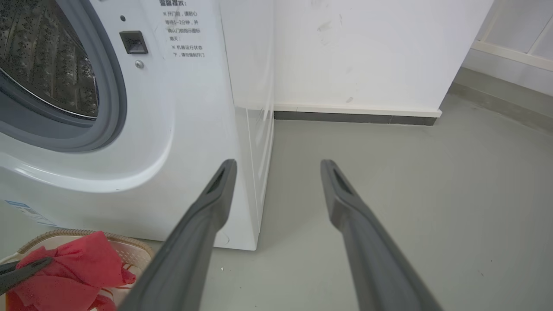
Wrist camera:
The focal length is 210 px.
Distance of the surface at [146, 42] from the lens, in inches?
about 8.3 inches

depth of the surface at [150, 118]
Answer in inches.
about 11.0 inches

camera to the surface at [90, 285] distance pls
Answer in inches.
about 13.1 inches

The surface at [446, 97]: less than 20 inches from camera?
no

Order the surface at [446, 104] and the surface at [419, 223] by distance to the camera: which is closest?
the surface at [419, 223]

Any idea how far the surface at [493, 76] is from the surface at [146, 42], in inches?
about 63.9 inches

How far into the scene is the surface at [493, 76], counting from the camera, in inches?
about 43.7 inches

